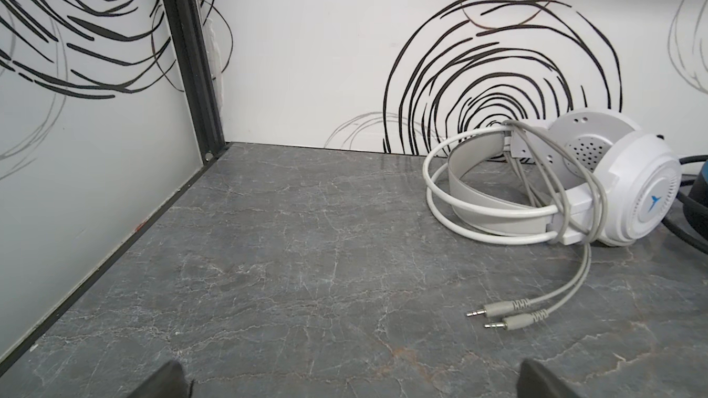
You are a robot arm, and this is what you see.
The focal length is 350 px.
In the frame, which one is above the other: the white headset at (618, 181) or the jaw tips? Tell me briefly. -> In the frame, the white headset at (618, 181) is above the jaw tips.
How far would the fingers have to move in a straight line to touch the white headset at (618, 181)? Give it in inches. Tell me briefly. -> Estimated at 11.6 inches.
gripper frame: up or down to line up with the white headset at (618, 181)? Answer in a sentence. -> It's down.
